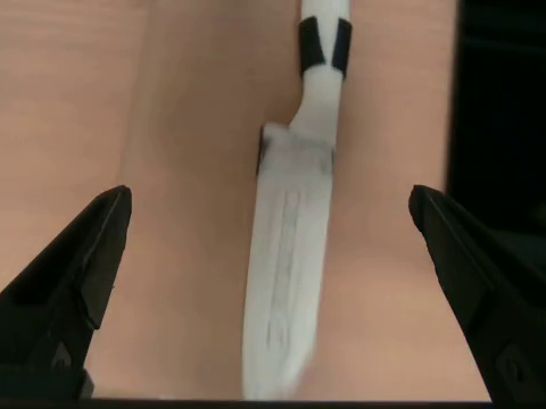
The distance from the blade at (287,261) to the spot at pixel (270,88) is 10.8 centimetres.
Looking through the camera, the blade at (287,261) is about 20.7 centimetres away.
Measured in 3D, the distance from the spot at pixel (185,85) to the spot at pixel (108,222) is 14.8 centimetres.
